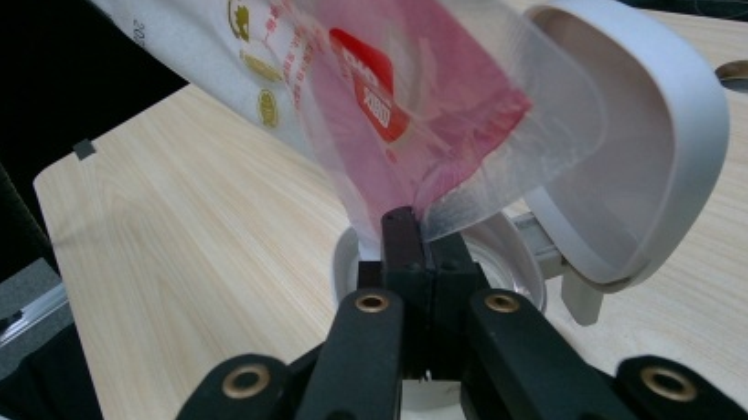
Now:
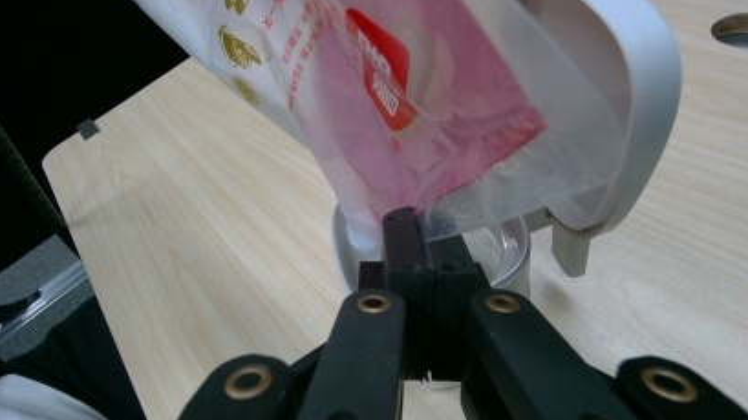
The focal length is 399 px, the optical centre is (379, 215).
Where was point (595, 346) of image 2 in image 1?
hidden
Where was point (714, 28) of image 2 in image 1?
[717, 73]
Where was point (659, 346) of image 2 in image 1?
hidden
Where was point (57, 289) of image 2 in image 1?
[41, 309]
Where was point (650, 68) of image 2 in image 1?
[696, 114]
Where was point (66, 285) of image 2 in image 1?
[50, 306]
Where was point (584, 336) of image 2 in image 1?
hidden
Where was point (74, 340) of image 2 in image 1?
[47, 370]
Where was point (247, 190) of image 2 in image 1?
[242, 218]
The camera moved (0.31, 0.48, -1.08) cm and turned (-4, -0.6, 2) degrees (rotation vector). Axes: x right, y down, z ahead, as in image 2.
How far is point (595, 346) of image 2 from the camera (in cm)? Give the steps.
In image 1: hidden, so can't triangulate
Depth ≈ 21.3 cm
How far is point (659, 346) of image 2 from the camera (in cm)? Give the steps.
In image 1: hidden, so can't triangulate
Depth ≈ 20.5 cm
